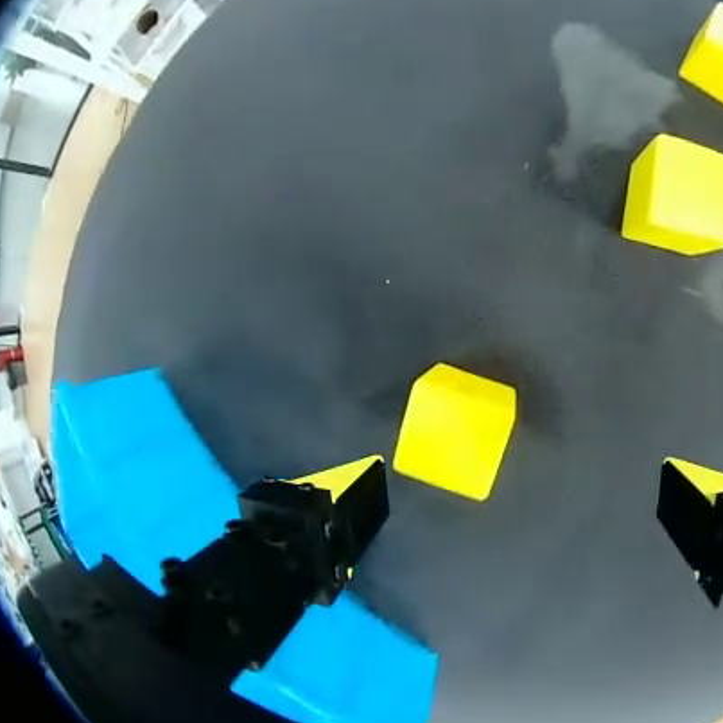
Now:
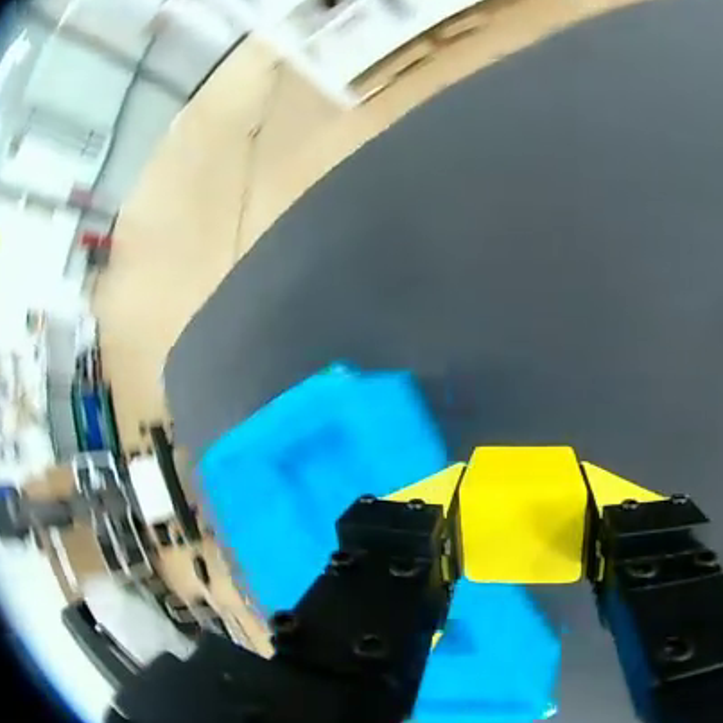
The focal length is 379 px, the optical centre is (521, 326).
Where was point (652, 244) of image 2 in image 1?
[351, 100]
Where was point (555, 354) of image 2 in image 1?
[262, 279]
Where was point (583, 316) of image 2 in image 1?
[281, 219]
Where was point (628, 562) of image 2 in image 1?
on the gripper
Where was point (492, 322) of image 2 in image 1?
[204, 267]
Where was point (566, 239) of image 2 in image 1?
[257, 140]
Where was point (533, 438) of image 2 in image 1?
[271, 395]
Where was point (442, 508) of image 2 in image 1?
on the gripper
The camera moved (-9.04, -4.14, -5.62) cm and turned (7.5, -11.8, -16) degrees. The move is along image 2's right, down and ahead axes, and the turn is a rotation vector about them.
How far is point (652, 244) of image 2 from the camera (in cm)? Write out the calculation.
Same point in image 1: (351, 100)
Lens distortion: too large to triangulate
Estimated depth: about 20.2 cm
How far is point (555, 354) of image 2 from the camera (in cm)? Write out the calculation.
Same point in image 1: (262, 279)
Lens distortion: too large to triangulate
Estimated depth: about 20.7 cm
